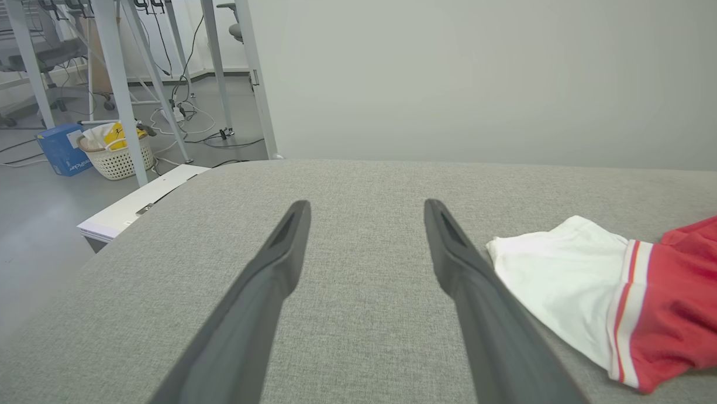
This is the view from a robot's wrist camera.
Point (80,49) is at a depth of 179cm.
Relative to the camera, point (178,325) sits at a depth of 22cm.
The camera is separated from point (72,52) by 175cm.
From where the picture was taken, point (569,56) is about 52cm away.
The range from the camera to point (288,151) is 75cm.
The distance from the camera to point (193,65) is 266cm.
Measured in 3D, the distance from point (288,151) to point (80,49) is 220cm.
